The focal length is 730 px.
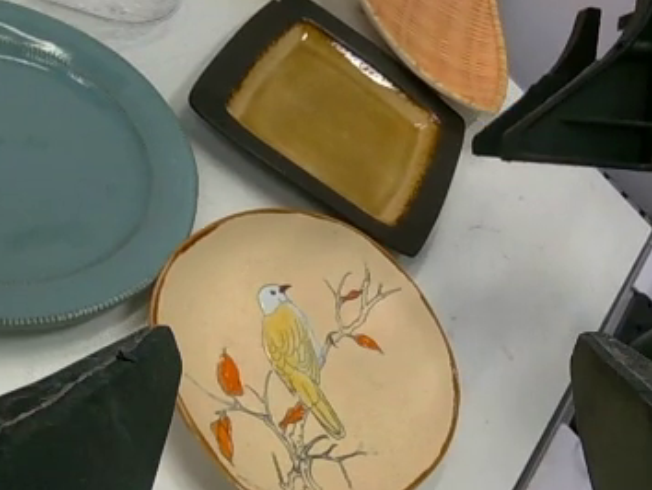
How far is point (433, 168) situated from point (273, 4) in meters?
0.19

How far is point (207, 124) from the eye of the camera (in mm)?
523

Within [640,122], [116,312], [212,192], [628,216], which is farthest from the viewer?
[628,216]

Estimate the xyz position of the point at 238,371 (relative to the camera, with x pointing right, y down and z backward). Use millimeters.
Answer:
(-50, 74, -426)

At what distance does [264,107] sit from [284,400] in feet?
0.76

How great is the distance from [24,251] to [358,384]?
208mm

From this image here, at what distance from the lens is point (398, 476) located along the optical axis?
422 mm

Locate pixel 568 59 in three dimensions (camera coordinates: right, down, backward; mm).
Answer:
(158, -121, -460)

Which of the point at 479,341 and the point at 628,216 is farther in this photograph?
the point at 628,216

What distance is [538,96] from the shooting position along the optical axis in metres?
0.46

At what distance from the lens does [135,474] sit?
13.1 centimetres

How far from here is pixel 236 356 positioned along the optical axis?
1.416 feet

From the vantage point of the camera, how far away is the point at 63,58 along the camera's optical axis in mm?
475

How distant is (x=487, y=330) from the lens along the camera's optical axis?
0.55m

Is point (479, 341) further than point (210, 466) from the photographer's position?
Yes

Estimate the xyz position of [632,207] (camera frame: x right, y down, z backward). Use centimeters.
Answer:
(35.6, -4.4, -81.0)

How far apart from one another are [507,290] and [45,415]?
0.52 m

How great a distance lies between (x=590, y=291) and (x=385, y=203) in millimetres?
225

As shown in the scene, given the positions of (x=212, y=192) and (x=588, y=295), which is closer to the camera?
(x=212, y=192)

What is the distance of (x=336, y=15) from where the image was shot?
0.67 m

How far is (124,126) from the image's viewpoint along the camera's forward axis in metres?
0.47

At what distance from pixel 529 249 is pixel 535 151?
0.886 ft

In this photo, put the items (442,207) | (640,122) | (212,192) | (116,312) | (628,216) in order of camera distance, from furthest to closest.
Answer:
(628,216)
(442,207)
(212,192)
(116,312)
(640,122)
